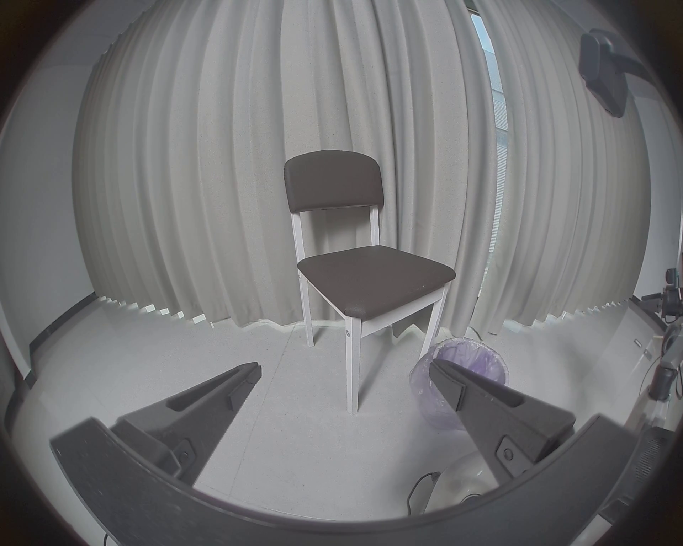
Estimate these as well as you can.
Prompt: Judging from the image, how far is pixel column 507, row 332 from pixel column 370, row 200 (centimeters)? Answer in JSON.
Response: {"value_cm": 103.0}

Prompt: How far apart, point to point, are pixel column 331, row 405 and pixel column 206, row 242 (centimeters)? Answer in JSON.
Response: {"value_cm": 90.1}

Prompt: Depth of pixel column 331, row 405 from the viewer (centimeters)? Answer in JSON.
Response: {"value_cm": 55.3}

Prompt: Tell me the distance from the viewpoint to pixel column 206, row 242. [centimeters] Answer in JSON.
Response: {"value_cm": 77.9}

Prompt: Let me know the depth of pixel column 450, row 391. [centimeters] Answer in JSON.
Response: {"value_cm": 6.7}

Prompt: Does pixel column 507, row 332 lie farther from the camera than pixel column 187, row 306? Answer in JSON.
Response: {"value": false}

